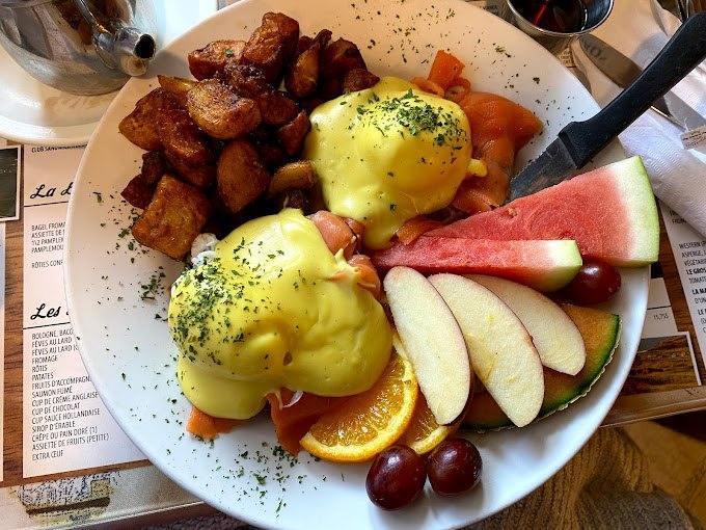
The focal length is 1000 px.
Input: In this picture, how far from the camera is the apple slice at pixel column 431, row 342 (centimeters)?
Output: about 45.4 cm
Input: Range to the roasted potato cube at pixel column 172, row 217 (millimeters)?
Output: about 473 mm
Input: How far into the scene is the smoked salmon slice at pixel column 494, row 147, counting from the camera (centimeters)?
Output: about 50.1 cm
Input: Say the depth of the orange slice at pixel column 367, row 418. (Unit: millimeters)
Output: about 455 mm
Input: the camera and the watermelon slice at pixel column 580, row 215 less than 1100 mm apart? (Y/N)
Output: Y
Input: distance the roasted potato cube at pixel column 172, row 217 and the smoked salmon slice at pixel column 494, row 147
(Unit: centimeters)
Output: about 16.2 cm
